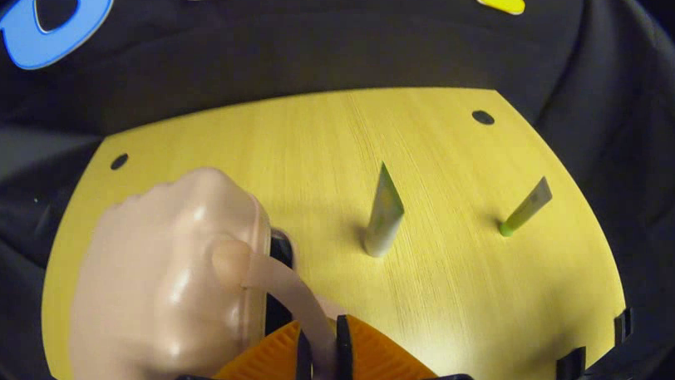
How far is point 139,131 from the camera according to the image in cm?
54.3

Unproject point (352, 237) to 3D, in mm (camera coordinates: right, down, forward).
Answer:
(21, 76, 369)

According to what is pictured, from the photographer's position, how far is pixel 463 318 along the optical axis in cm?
28.7

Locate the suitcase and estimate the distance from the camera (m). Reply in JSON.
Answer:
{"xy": [160, 293], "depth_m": 0.102}

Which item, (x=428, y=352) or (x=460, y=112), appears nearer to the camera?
(x=428, y=352)

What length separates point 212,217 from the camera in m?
0.13

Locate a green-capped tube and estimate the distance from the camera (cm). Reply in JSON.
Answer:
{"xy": [524, 207], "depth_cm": 30.0}

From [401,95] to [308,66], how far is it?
0.23 meters

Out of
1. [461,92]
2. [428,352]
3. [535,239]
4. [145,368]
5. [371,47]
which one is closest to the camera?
[145,368]

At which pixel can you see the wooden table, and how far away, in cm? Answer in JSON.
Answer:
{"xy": [460, 293], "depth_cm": 30.8}

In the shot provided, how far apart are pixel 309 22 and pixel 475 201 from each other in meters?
0.45

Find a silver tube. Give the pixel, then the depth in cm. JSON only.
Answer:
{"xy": [384, 212], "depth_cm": 26.7}

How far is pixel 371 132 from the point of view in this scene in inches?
19.64

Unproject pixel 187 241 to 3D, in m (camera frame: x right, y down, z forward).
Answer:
(-0.078, 0.030, 0.120)

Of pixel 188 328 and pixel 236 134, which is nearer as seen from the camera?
pixel 188 328

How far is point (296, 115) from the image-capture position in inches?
21.06

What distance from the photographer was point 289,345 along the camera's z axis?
9.5 centimetres

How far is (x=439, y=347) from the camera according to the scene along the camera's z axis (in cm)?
26.5

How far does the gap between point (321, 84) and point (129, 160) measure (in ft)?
1.61

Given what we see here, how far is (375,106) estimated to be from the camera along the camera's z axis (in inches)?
21.52
